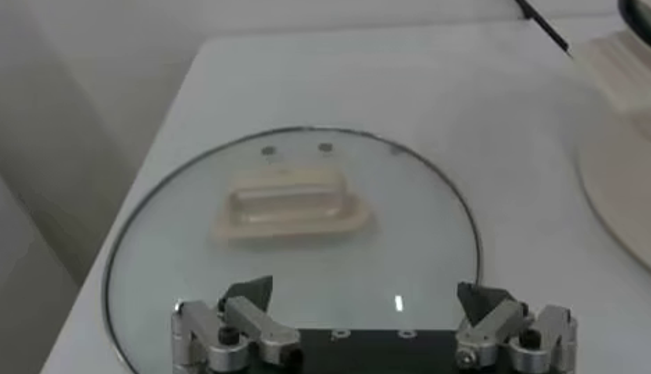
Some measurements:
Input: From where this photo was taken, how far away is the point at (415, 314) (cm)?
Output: 30.0 centimeters
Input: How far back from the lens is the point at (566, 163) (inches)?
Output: 15.6 inches
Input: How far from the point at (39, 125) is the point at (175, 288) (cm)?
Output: 54.9 centimeters
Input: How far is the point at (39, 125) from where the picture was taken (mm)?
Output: 724 millimeters
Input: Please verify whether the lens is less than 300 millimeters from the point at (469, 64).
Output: No
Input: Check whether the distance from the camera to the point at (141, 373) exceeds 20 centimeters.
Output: Yes
